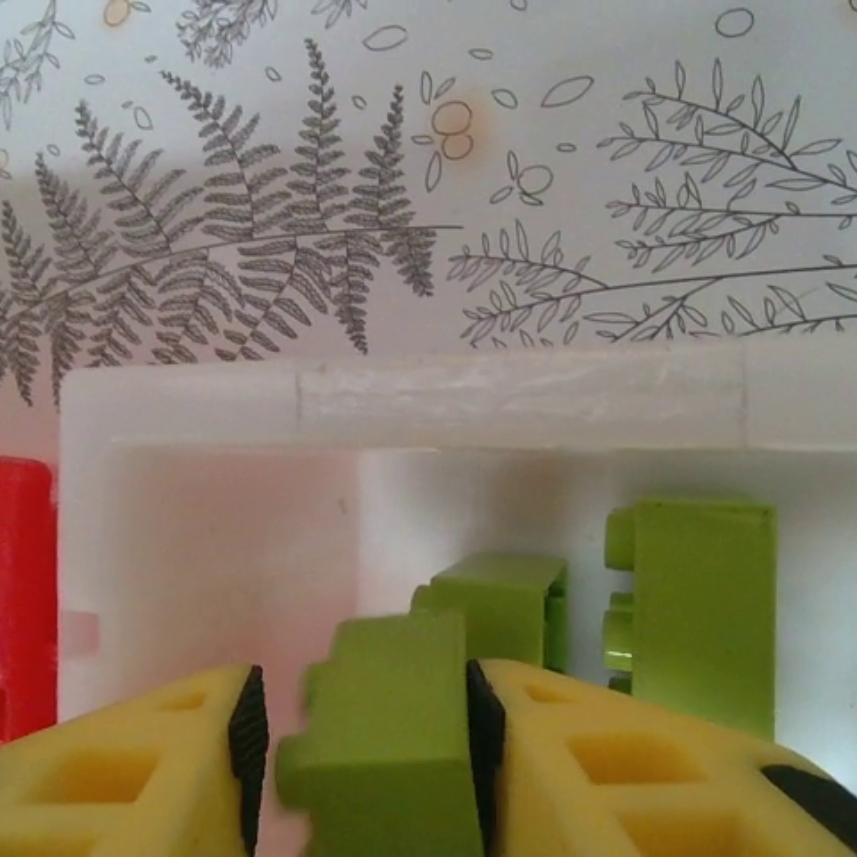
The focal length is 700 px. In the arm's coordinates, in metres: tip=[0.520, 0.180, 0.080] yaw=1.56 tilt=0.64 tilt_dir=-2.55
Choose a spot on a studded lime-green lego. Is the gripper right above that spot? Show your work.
Studded lime-green lego: at (379, 740)
Spot straight below the gripper: (365, 693)
Gap right in the picture: about 0.007 m
Gap up in the picture: about -0.001 m
Picture right, in the arm's axes = (cos(yaw), sin(yaw)) = (cos(1.56), sin(1.56)) = (0.011, 1.000)
Picture up, in the arm's axes = (-sin(yaw), cos(yaw)) = (-1.000, 0.011)
Move = gap right * picture right + gap up * picture up = 0.007 * (0.011, 1.000) + (-0.001) * (-1.000, 0.011) = (0.001, 0.007) m
New position = tip + move = (0.520, 0.180) + (0.001, 0.007) = (0.521, 0.187) m
Distance to move = sqrt(0.001^2 + 0.007^2) = 0.007 m
Lined up (within 0.02 m)? 0.007 < 0.02, so yes
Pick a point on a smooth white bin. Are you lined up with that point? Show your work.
Smooth white bin: at (531, 402)
Spot straight below the gripper: (365, 693)
Gap right in the picture: about 0.027 m
Gap up in the picture: about 0.036 m
Picture right, in the arm's axes = (cos(yaw), sin(yaw)) = (cos(1.56), sin(1.56)) = (0.011, 1.000)
Picture up, in the arm's axes = (-sin(yaw), cos(yaw)) = (-1.000, 0.011)
Move = gap right * picture right + gap up * picture up = 0.027 * (0.011, 1.000) + 0.036 * (-1.000, 0.011) = (-0.036, 0.027) m
New position = tip + move = (0.520, 0.180) + (-0.036, 0.027) = (0.484, 0.207) m
Distance to move = sqrt((-0.036)^2 + 0.027^2) = 0.045 m
Lined up (within 0.02 m)? 0.045 >= 0.02, so no
